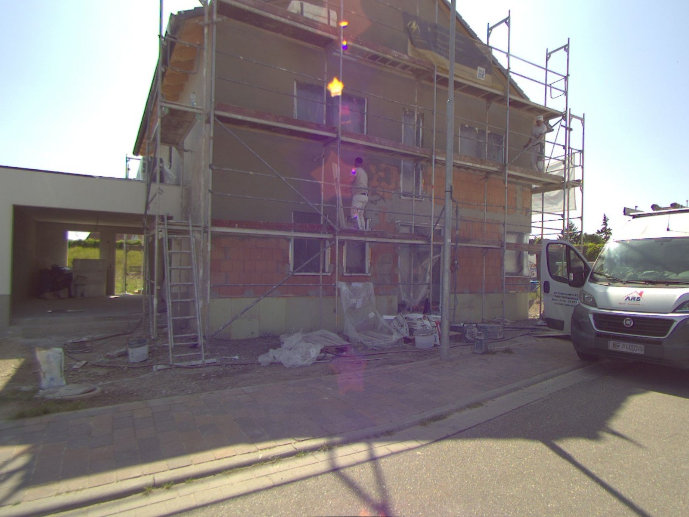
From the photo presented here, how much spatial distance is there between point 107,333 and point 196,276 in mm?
2498

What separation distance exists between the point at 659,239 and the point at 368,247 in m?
5.88

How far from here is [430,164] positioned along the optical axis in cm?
1019

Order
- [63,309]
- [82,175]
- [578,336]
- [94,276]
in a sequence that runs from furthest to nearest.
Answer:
[94,276], [63,309], [82,175], [578,336]

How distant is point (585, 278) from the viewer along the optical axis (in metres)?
6.77

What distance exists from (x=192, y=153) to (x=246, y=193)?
2.82m

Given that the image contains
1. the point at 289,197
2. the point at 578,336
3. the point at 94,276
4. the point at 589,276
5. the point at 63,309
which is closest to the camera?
the point at 578,336

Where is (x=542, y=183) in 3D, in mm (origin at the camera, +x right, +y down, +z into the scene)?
(6277, -2294, 13248)

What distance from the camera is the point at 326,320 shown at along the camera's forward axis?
9.93m

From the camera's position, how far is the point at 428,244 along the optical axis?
10009 millimetres

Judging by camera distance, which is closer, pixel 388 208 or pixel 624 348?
pixel 624 348

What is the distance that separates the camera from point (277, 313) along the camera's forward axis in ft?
30.7

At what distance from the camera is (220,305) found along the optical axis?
28.7 feet

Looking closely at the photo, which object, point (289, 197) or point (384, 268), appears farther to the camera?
point (384, 268)

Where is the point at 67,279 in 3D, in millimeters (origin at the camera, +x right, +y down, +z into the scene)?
(-9421, 706, 14766)

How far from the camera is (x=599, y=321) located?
6.05 m

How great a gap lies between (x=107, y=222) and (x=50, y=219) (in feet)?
5.71

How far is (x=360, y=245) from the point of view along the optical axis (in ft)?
34.5

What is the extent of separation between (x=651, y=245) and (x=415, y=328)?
4408 mm

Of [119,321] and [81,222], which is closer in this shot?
[119,321]

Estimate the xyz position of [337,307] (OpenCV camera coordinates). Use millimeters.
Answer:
(-152, 1112, 10058)

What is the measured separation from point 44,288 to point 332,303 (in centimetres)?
1007

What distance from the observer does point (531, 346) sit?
24.4ft
